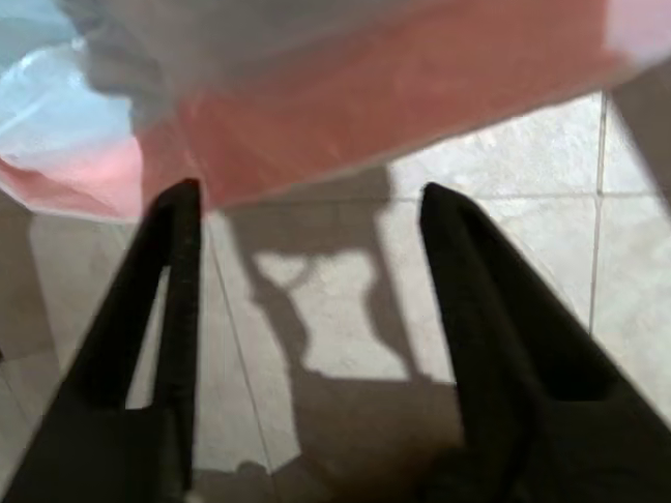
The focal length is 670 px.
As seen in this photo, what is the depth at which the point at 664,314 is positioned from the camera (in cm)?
52.9

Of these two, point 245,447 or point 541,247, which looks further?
point 245,447

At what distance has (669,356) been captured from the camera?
1.801ft

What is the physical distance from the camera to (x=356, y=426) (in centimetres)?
66.5

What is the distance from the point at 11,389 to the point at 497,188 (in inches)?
23.58

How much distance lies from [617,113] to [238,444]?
0.490m

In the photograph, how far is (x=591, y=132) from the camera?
1.518 feet

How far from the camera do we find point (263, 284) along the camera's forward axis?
0.592 m

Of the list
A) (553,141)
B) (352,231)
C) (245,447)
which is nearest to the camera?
(553,141)

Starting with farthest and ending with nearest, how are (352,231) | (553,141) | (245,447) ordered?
(245,447)
(352,231)
(553,141)

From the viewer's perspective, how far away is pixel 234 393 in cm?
67.7

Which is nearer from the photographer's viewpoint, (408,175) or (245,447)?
(408,175)

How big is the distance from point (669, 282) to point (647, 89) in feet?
0.493

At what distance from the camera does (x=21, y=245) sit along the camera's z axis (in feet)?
2.061

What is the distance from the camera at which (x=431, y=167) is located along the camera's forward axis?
502mm

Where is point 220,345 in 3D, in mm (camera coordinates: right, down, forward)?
(-115, 91, 647)

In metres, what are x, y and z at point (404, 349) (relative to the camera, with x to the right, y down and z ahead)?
(0.057, 0.085, 0.600)

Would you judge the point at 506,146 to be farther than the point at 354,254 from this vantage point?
No

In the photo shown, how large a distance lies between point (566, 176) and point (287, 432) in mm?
378

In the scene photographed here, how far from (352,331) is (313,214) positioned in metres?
0.120

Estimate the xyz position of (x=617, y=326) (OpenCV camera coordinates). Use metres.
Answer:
(0.214, 0.057, 0.544)

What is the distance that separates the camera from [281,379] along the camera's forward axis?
652 millimetres

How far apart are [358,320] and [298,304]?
2.13 inches
